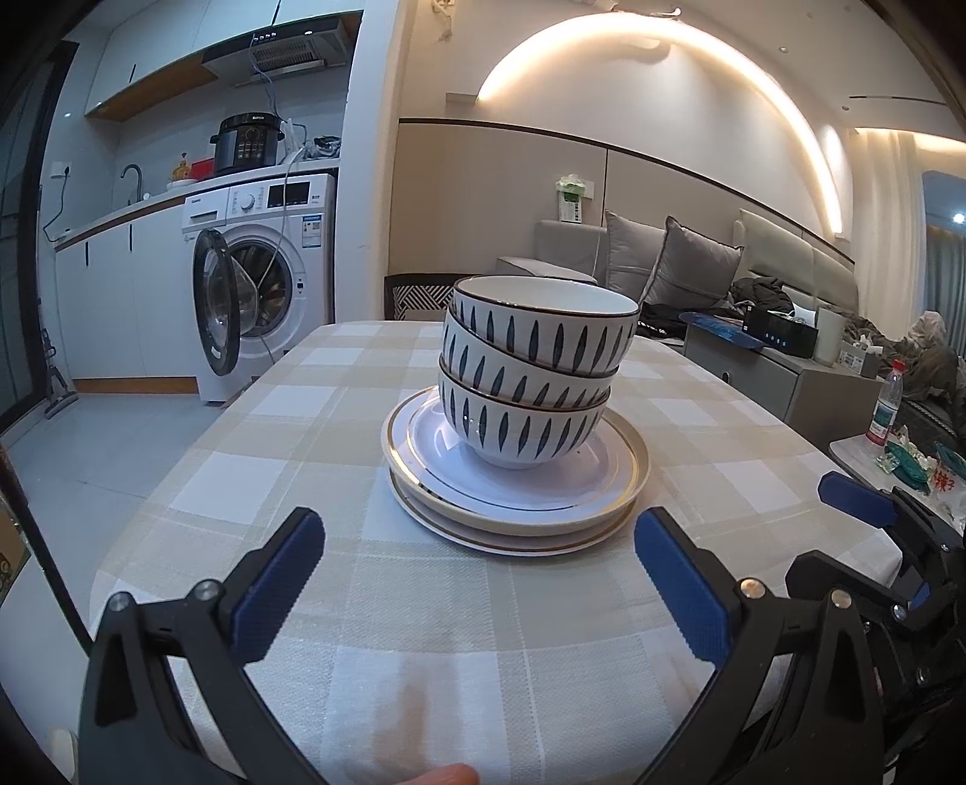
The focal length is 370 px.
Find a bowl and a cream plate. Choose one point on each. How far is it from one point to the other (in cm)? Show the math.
Bowl: at (575, 328), depth ≈ 17.0 cm
Cream plate: at (568, 494), depth ≈ 22.3 cm
Offset across the image ≈ 9.4 cm
Depth offset = 22.3 - 17.0 = 5.3 cm
Total distance = sqrt(offset across the image^2 + depth offset^2) = sqrt(9.4^2 + 5.3^2) = 10.8 cm
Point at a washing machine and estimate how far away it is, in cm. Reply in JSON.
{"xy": [259, 241], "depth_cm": 100.8}
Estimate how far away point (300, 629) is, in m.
0.14
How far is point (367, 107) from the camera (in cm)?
90.6
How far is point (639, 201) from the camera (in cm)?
159.0
